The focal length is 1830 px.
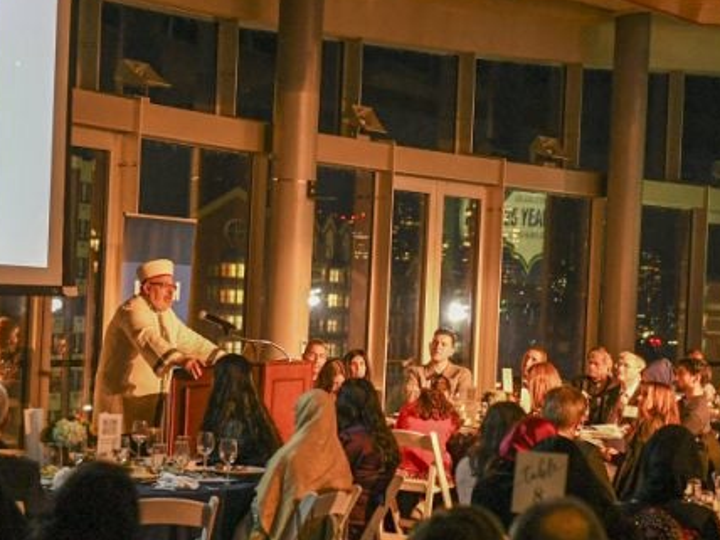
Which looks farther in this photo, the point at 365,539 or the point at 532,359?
the point at 532,359

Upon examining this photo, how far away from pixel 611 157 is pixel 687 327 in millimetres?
2531

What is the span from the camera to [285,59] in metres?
15.0

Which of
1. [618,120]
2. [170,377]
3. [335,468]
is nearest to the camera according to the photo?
[335,468]

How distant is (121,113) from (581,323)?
6.24m

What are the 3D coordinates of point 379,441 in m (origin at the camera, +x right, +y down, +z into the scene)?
(0.10, 0.88, 9.40)

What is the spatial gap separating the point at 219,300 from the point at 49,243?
601 centimetres

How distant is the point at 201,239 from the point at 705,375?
4264 mm

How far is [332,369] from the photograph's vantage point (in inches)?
471

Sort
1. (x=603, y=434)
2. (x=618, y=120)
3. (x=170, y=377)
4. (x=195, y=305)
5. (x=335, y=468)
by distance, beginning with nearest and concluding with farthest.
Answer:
(x=335, y=468) → (x=170, y=377) → (x=603, y=434) → (x=195, y=305) → (x=618, y=120)

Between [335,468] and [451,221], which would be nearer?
[335,468]

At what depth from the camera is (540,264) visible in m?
18.1

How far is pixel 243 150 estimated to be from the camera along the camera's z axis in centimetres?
1514

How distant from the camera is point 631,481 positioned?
8048 millimetres

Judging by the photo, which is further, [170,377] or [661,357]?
[661,357]

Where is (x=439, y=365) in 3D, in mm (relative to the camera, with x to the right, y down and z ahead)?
(641, 768, 14665)

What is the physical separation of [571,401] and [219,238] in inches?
289

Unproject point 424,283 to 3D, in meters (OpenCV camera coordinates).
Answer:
(0.60, 0.13, 17.07)

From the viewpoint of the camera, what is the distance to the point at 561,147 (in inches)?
718

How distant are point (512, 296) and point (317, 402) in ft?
31.3

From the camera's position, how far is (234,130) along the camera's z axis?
49.3ft

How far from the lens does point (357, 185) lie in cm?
1639

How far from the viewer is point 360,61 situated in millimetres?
16516
